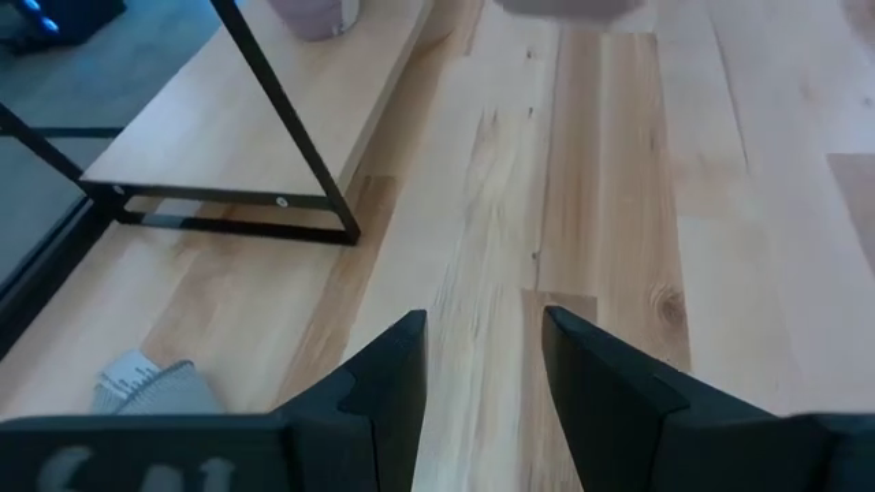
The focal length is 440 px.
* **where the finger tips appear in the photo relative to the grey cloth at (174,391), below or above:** above
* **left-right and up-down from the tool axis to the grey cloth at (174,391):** 14.1 centimeters left, 8.2 centimeters down
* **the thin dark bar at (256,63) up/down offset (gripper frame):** 6.6 centimeters up
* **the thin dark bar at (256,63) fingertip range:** 15.2 centimeters
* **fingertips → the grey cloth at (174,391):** 18.2 centimeters
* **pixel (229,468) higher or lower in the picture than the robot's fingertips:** lower
